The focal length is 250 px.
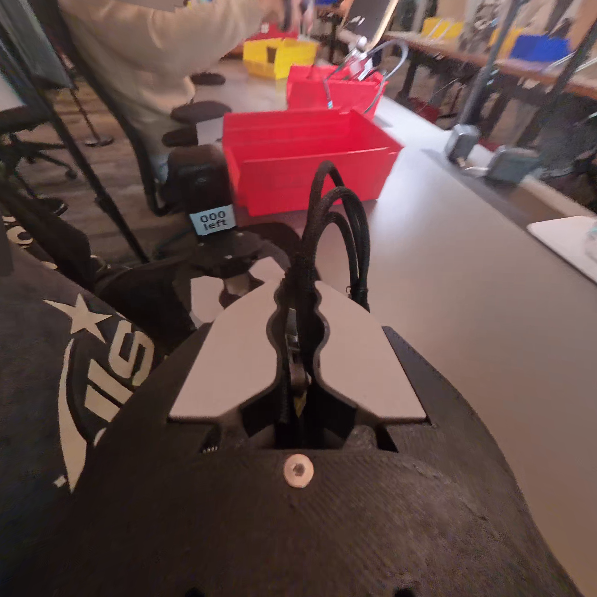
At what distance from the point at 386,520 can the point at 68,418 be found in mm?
242

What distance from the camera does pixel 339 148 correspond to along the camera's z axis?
23.71 inches

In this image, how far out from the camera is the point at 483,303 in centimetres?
35.5

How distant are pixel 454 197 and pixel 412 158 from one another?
190 millimetres

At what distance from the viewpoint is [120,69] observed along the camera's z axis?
2.354 ft

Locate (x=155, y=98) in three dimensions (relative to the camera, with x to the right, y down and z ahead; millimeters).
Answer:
(-445, -623, 780)

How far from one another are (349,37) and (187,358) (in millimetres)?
1366

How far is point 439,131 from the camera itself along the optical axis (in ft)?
2.536

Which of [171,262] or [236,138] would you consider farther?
[236,138]

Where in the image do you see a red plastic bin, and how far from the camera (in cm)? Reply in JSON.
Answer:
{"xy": [307, 161], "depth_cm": 39.1}

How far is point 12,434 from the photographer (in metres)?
0.157

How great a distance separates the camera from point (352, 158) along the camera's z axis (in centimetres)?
40.8

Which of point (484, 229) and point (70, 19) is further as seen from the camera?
point (70, 19)

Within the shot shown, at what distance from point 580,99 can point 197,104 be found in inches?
73.81

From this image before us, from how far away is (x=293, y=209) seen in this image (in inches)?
18.42

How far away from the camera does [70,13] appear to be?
2.026 ft

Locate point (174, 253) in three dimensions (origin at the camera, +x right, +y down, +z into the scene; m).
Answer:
(-0.673, -0.246, 1.365)

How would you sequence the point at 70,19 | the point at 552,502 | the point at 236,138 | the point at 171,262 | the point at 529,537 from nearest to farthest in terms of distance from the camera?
the point at 529,537 → the point at 552,502 → the point at 171,262 → the point at 236,138 → the point at 70,19
